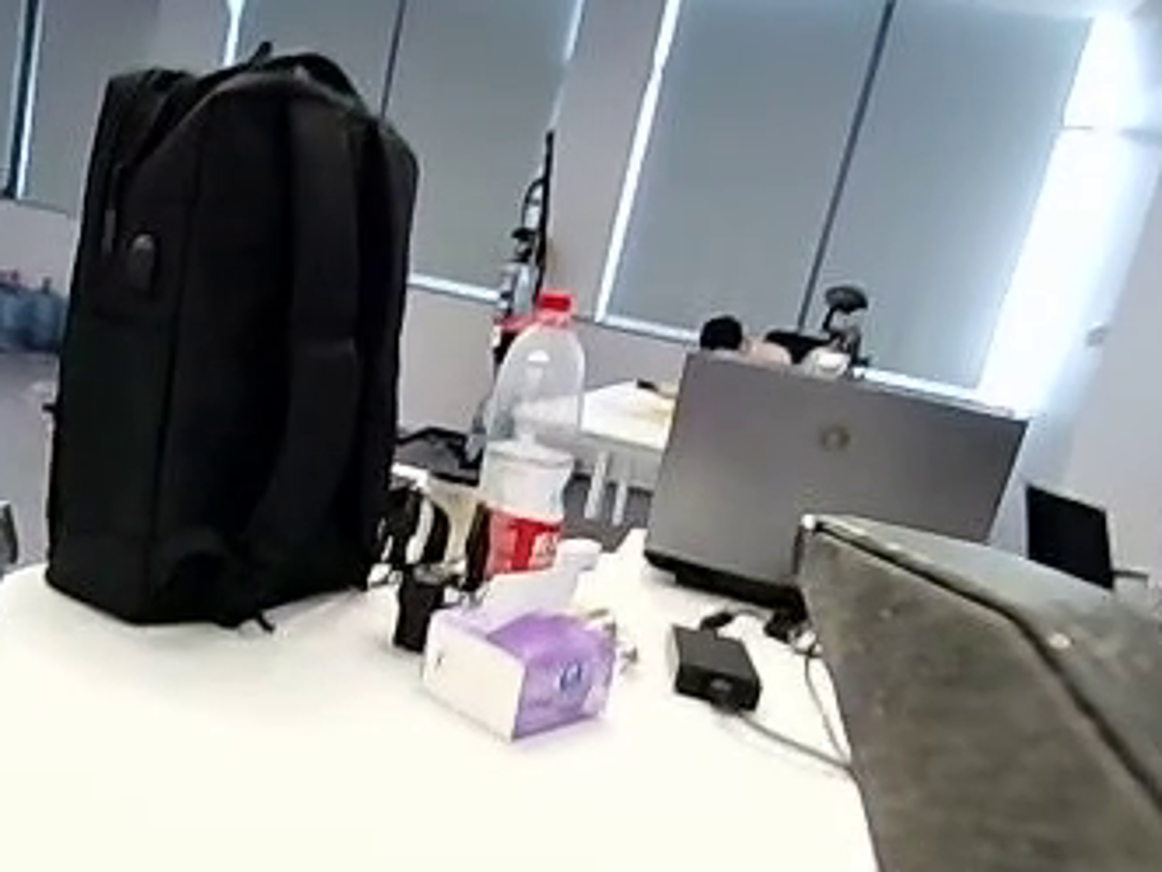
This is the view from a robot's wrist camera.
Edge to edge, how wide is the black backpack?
25.2 centimetres
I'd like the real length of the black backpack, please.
42.0 centimetres
